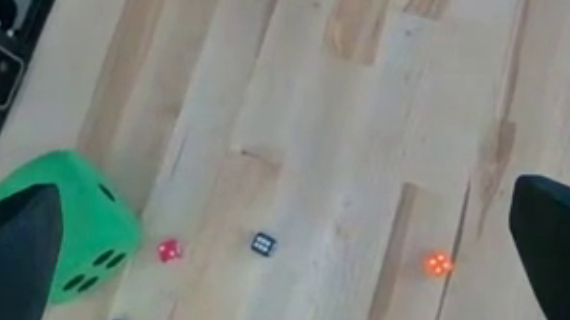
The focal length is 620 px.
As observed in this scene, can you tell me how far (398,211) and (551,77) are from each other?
0.150m

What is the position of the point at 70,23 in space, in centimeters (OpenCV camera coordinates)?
(-18.2, -11.5, 51.0)

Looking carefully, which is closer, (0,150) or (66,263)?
(66,263)

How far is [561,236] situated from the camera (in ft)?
0.323

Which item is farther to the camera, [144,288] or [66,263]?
[144,288]

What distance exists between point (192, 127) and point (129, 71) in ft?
0.237

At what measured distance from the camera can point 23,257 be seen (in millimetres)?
90

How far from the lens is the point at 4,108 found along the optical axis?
1.594ft

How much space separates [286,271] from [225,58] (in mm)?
170

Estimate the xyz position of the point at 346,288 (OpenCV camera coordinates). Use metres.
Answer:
(0.042, 0.089, 0.451)

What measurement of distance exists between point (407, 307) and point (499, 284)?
0.210 ft

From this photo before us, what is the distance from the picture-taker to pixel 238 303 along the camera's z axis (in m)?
0.455

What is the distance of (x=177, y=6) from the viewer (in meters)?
0.504

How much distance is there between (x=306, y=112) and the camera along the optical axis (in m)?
0.477

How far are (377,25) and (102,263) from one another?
271mm

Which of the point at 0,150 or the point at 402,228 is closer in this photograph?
the point at 402,228

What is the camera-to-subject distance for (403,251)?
45.2cm

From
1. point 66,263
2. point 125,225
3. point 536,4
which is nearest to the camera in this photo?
point 66,263

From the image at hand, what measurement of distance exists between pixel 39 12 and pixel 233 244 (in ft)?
0.851

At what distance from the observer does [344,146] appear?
1.543ft

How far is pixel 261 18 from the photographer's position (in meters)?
0.496

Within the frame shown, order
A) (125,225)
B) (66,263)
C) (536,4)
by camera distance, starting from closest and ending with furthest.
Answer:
1. (66,263)
2. (125,225)
3. (536,4)

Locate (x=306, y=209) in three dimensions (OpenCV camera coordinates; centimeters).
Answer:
(1.4, 3.5, 46.3)
